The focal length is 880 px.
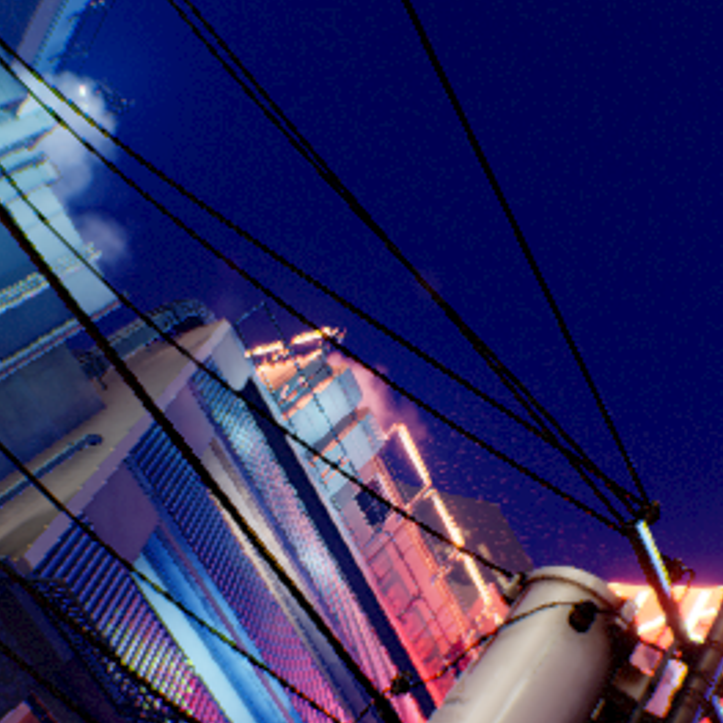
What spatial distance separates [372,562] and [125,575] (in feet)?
41.8

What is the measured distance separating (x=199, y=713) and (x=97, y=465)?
4.16 metres

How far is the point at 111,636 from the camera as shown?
466 inches

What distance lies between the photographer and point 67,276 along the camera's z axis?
595 inches

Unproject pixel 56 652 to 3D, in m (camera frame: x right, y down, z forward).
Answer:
(-4.01, 3.86, 10.98)

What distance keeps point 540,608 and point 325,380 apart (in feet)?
63.5

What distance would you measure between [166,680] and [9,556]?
331 cm

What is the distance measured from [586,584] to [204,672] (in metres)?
12.0

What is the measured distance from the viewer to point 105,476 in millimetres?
13424

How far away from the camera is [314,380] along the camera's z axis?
2439 centimetres

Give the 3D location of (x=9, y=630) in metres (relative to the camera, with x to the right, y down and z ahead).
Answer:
(-4.46, 3.45, 10.64)

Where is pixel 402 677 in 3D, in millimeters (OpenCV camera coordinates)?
(288, 2290, 6046)

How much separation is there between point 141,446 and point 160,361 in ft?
18.0

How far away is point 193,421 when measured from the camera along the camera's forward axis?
17489 millimetres

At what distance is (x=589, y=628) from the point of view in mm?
5377

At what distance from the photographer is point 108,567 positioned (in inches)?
494

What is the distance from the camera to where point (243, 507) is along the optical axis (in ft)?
62.8

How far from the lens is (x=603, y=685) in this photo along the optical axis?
533 cm
